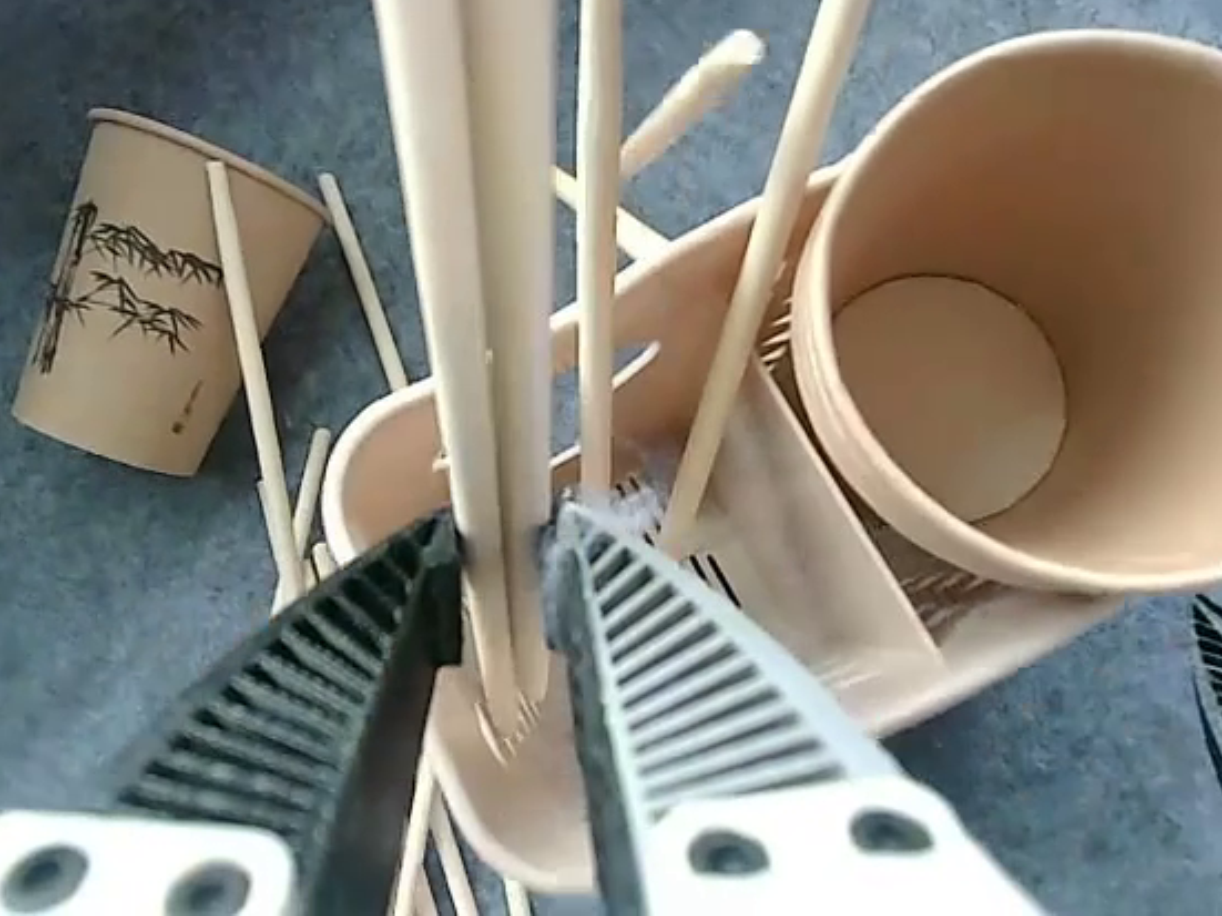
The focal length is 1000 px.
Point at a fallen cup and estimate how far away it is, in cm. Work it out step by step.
Location: (145, 296)
Opposite edges: (102, 457), (215, 147)
Size in the image = sqrt((215 - 102)^2 + (457 - 147)^2) = 330 px
True size: about 9.0 cm
Depth = focal length * true size / size in the image = 1000 * 9.0 / 330 = 27.3 cm
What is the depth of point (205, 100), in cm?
34.8
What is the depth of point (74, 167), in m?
0.348
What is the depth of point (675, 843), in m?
0.076
